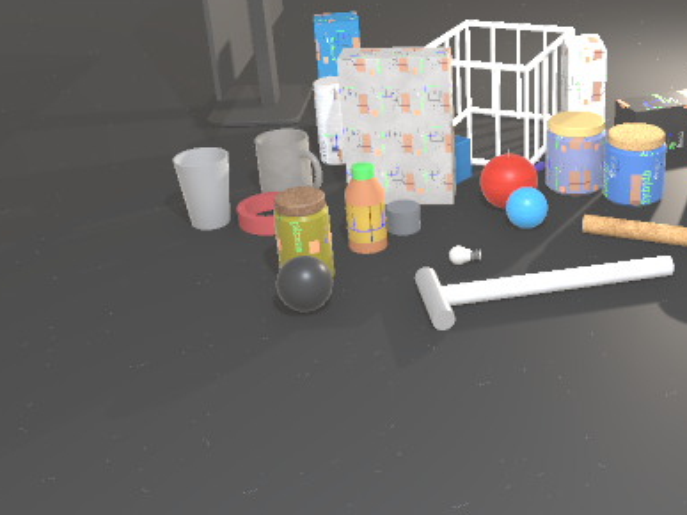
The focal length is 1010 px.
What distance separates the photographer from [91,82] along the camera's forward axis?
2.161 m

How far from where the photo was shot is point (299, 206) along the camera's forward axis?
1.216 meters

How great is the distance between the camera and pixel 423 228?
4.603 ft

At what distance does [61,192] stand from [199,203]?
1.001 ft

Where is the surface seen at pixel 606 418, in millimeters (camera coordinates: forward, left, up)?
(976, -260, -159)

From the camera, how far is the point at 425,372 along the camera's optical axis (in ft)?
3.543

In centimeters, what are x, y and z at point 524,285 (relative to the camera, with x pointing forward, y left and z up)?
(119.2, -21.7, -3.3)

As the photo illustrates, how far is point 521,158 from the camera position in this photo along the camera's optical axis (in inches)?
55.49

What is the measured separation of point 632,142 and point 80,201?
829 millimetres

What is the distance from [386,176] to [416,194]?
5.1 centimetres

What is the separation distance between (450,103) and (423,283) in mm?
317

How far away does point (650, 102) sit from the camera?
5.220 ft

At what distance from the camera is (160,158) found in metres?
1.726

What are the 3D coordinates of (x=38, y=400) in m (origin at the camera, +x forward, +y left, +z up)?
(1.101, 0.318, -0.150)

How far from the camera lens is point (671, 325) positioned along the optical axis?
1.117m

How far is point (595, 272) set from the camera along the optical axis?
3.935 feet
